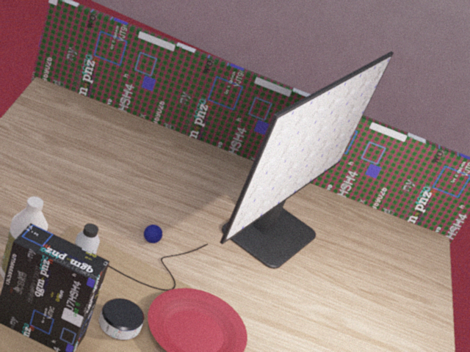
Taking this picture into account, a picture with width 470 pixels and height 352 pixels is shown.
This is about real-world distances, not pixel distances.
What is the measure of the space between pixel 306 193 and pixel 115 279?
67.8 cm

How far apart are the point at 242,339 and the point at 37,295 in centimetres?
44.2

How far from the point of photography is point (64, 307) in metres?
1.546

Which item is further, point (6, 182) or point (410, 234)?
point (410, 234)

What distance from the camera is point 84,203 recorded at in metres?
1.973

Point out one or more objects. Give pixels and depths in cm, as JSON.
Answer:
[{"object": "plate", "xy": [196, 323], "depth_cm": 178.0}, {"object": "box", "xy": [51, 289], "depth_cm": 153.4}]

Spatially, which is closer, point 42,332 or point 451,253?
point 42,332

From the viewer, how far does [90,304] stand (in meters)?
1.559

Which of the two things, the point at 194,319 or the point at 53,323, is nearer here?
the point at 53,323

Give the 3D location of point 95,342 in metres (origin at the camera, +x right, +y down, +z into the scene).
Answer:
(-0.267, 0.319, 1.658)

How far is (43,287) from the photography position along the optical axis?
5.042 feet

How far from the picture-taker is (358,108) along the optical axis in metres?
2.095

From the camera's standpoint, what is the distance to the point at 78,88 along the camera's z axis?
2.314 m

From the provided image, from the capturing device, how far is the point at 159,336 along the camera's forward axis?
170.1 centimetres

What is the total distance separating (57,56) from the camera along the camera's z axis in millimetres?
2274

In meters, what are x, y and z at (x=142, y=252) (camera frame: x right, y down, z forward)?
(-0.205, 0.169, 1.905)

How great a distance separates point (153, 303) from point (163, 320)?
38 millimetres

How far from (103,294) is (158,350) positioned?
170 mm
